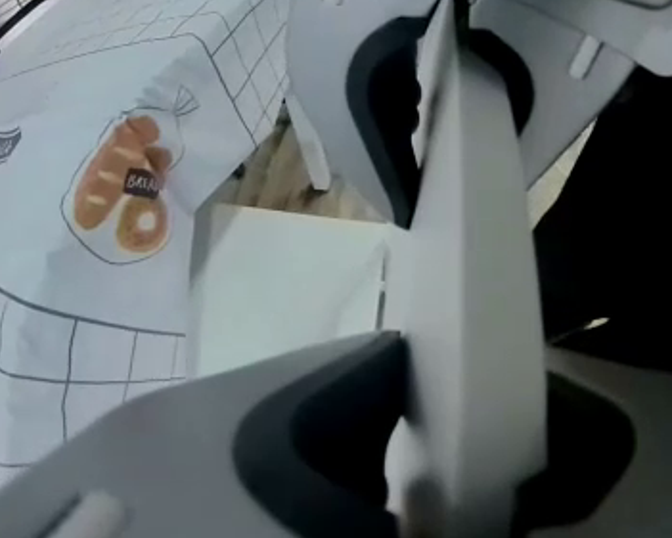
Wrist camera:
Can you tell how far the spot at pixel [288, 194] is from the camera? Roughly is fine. I'd say 103 cm.
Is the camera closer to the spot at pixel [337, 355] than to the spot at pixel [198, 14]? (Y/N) Y
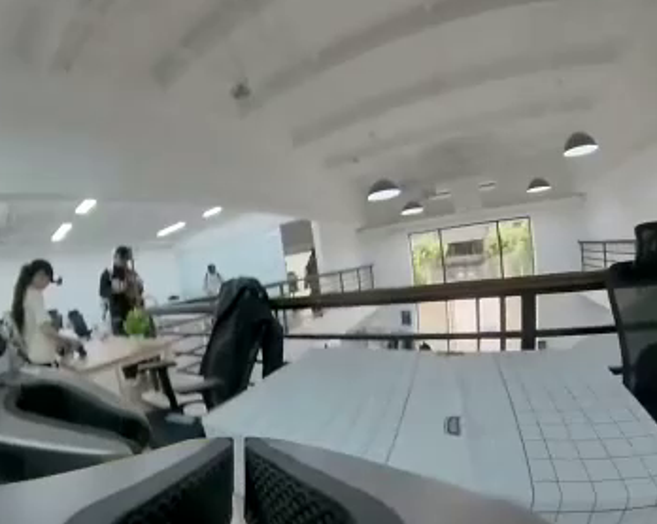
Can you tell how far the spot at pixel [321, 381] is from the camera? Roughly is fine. I'd say 96 cm.
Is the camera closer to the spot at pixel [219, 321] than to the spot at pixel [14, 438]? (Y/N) N
